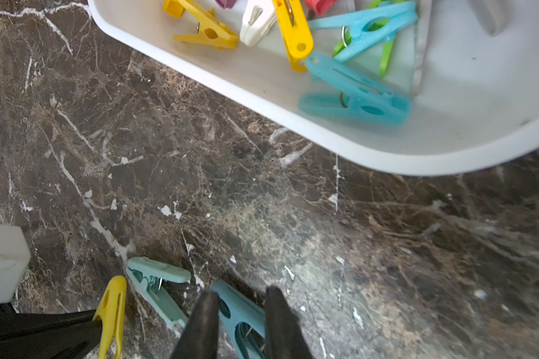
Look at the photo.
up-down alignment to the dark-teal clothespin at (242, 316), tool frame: down 6.9 cm
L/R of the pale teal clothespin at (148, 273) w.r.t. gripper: left
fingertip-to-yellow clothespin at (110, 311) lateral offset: left 10.0 cm
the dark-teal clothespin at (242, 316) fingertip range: 8.0 cm
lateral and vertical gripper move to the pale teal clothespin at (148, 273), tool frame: left 6.9 cm, down 7.9 cm
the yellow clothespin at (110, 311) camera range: 20.6 cm
